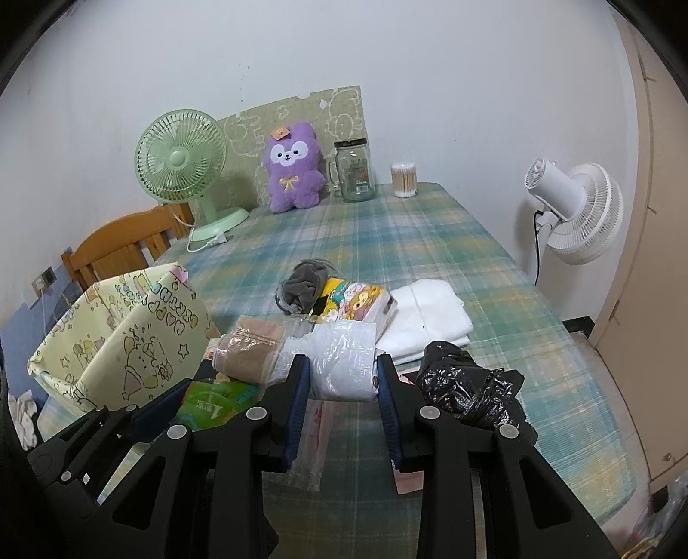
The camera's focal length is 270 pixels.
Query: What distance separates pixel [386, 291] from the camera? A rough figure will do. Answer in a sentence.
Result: Relative to the camera, pixel [386, 291] sits at a depth of 0.20 m.
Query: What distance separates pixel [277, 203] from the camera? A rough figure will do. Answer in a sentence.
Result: Relative to the camera, pixel [277, 203] sits at a depth of 0.58 m.
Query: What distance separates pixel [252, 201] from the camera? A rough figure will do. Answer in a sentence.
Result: Relative to the camera, pixel [252, 201] sits at a depth of 0.69 m.
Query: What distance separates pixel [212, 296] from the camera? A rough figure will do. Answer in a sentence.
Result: Relative to the camera, pixel [212, 296] sits at a depth of 0.34 m.
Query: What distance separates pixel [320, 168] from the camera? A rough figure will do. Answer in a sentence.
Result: Relative to the camera, pixel [320, 168] sits at a depth of 0.59 m.
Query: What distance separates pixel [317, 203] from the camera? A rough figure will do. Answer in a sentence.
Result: Relative to the camera, pixel [317, 203] sits at a depth of 0.59 m.
